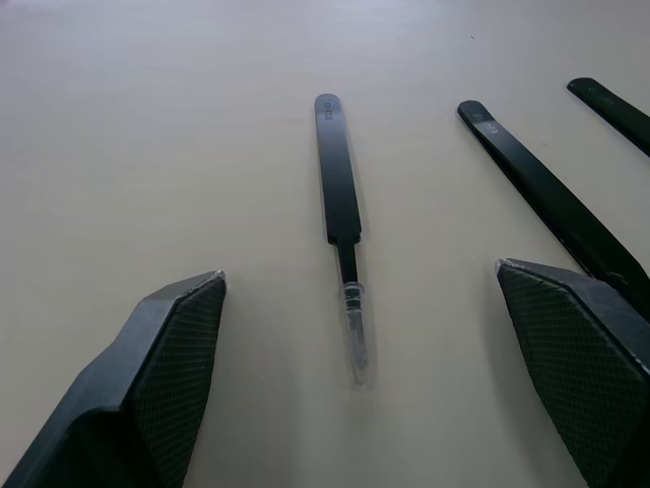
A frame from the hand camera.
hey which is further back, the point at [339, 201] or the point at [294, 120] point at [294, 120]
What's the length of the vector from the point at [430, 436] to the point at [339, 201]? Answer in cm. 6.3
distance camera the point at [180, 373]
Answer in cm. 7.2
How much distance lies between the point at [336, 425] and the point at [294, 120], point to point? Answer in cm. 10.6
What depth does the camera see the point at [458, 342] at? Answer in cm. 9.2
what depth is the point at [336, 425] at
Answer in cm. 8.0
